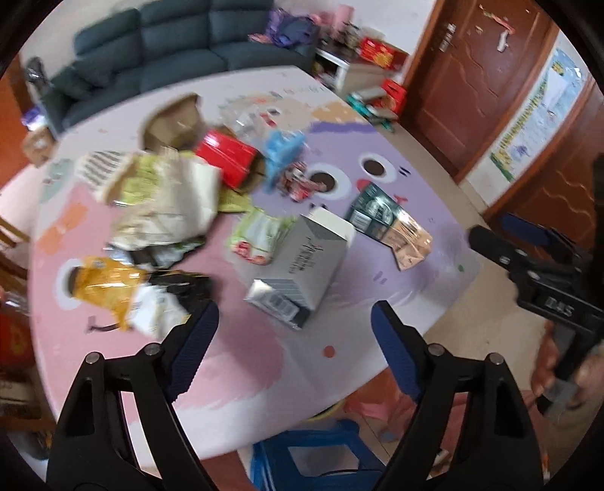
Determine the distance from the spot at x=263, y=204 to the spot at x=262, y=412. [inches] 8.8 in
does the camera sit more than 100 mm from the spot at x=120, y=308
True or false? True
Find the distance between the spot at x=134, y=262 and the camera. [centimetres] 21.0 cm
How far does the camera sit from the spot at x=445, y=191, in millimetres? 1515 mm
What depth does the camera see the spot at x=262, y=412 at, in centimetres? 16.5 cm
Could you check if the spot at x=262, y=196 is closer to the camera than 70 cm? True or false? True
